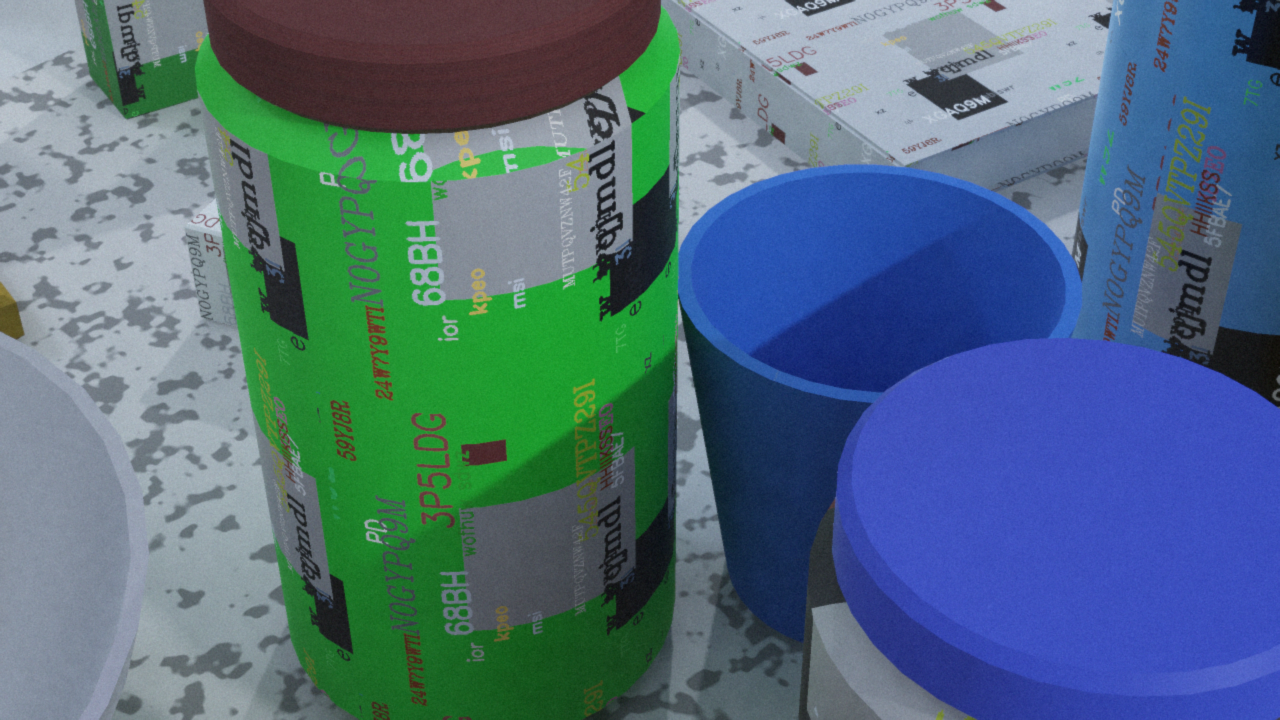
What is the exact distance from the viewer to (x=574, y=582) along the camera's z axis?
0.34 meters

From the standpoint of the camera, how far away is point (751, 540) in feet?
1.24

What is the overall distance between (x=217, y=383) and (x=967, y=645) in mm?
255

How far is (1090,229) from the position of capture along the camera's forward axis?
43.4 cm

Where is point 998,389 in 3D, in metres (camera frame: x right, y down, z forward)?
(0.053, 0.004, 0.287)

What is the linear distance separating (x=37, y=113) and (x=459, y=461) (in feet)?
0.95

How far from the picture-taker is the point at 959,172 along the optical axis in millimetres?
510

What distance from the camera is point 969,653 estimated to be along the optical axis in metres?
0.25

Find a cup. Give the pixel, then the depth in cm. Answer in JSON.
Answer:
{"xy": [843, 320], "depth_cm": 40.8}

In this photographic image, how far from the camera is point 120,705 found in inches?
14.95

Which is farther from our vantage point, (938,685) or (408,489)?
(408,489)

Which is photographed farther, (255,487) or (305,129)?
(255,487)

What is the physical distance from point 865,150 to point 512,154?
23.3 cm

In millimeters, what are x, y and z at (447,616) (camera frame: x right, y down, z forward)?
(-34, 45, 342)

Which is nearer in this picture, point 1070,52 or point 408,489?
point 408,489

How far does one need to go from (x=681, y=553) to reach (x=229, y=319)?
0.444ft

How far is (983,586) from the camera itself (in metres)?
0.26

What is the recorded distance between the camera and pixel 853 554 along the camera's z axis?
264 mm
